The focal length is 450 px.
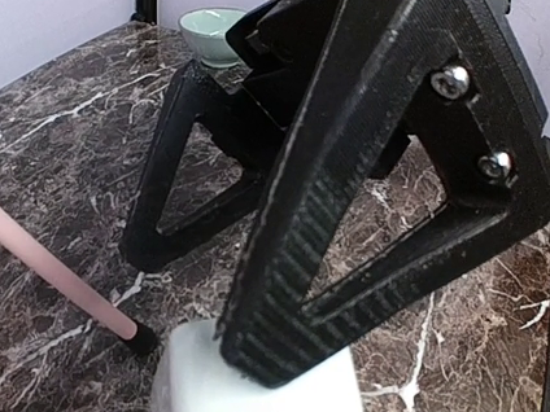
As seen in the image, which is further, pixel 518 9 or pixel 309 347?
pixel 518 9

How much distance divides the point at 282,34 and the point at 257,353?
85mm

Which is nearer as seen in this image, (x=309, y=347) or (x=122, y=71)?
(x=309, y=347)

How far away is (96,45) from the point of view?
628mm

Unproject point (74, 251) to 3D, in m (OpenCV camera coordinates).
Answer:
(-0.165, 0.037, 0.340)

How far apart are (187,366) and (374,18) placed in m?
0.072

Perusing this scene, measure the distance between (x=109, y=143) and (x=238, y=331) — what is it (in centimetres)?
42.4

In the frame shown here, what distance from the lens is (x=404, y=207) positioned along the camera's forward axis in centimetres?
42.9

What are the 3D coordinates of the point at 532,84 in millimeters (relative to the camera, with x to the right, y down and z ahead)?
(54, -26, 81)

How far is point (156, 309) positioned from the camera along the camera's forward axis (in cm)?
31.3

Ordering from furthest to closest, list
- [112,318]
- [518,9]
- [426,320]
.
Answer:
[518,9] → [426,320] → [112,318]

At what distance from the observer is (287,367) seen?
7.8 centimetres

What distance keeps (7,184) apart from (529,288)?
51.7 cm

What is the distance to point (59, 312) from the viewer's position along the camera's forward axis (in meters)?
0.297

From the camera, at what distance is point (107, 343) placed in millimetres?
286

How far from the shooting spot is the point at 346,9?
7.6 cm

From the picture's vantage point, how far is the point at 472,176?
0.284ft

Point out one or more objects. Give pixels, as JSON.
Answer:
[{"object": "bowl", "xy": [213, 33]}]
